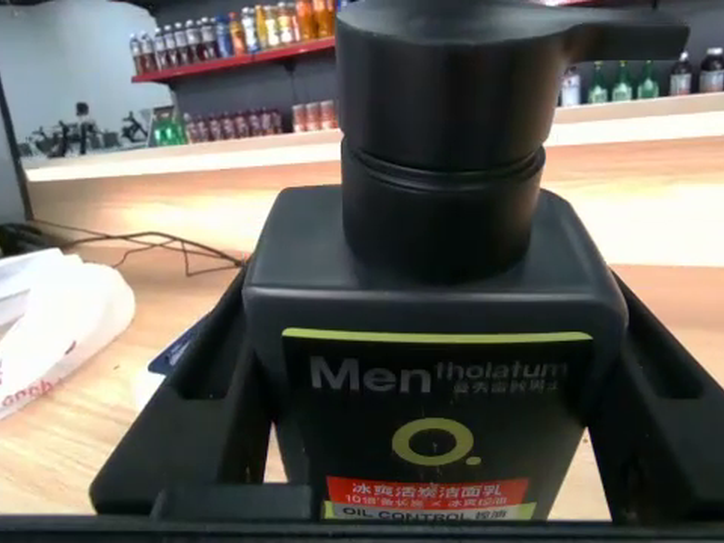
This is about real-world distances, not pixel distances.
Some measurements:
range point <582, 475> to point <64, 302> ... 53.2 centimeters
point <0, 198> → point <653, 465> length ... 93.6 centimeters
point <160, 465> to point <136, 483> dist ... 0.4 centimeters
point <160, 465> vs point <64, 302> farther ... point <64, 302>
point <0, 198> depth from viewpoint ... 78.1 centimeters
